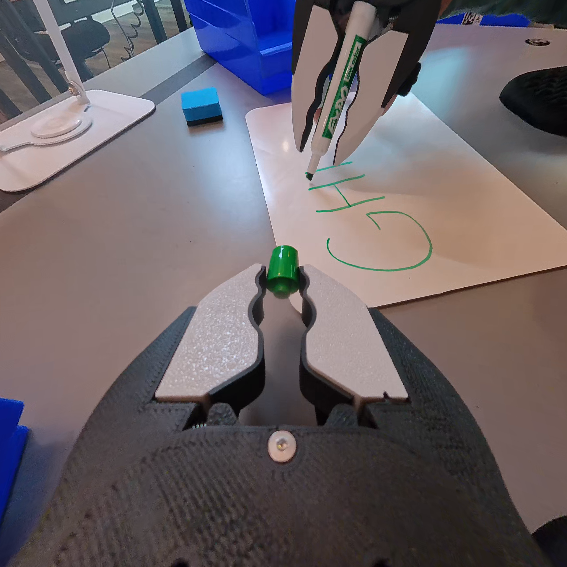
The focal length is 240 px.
<question>What's the camera depth reading for the spot at pixel (301, 96)? Answer in a sentence.</question>
<answer>Relative to the camera, the spot at pixel (301, 96) sits at a depth of 0.201 meters.</answer>
<question>Please tell me the depth of the spot at pixel (463, 77) as seen from the camera. Answer in a sentence.</question>
<answer>Along the camera's viewing axis, the spot at pixel (463, 77) is 0.344 meters out.</answer>
<question>Of the thin white whiteboard sheet at (429, 172) and the spot at pixel (157, 96), which one is farther from the camera? Answer in a sentence.</question>
<answer>Comparing the thin white whiteboard sheet at (429, 172) and the spot at pixel (157, 96), the more distant object is the spot at pixel (157, 96).</answer>
<question>Where along the depth axis is the spot at pixel (33, 190), counting from the camera? Answer in a sentence.</question>
<answer>From the lens, the spot at pixel (33, 190) is about 0.267 meters away.</answer>
<question>How far back from the lens is the spot at pixel (81, 260)? Answer in a sentence.</question>
<answer>The spot at pixel (81, 260) is at a depth of 0.210 meters.</answer>
